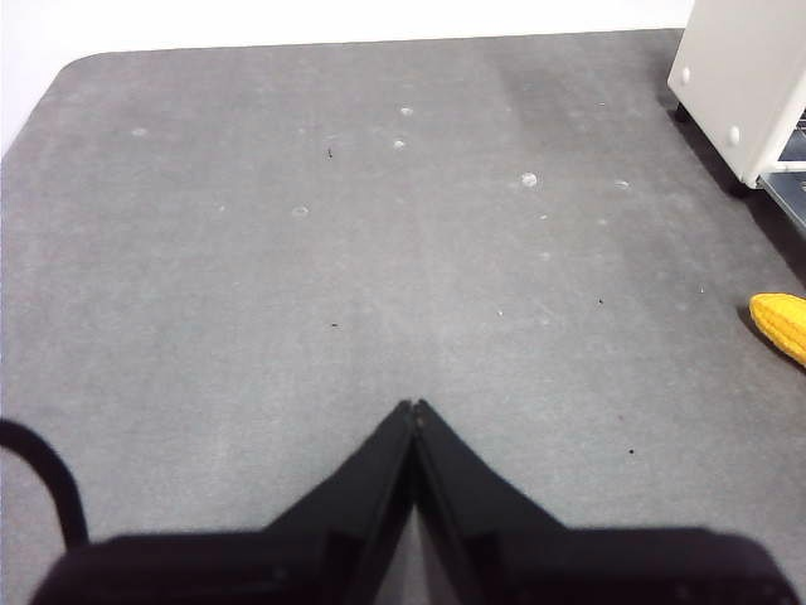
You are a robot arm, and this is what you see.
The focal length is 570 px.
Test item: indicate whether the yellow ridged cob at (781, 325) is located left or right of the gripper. Right.
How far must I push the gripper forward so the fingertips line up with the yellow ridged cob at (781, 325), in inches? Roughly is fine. 11 inches.
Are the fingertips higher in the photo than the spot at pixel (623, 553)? Yes.
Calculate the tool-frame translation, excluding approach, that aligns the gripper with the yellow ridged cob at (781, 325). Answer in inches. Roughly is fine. Right: 10 inches, down: 4 inches.
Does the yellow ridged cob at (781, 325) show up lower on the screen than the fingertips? No.
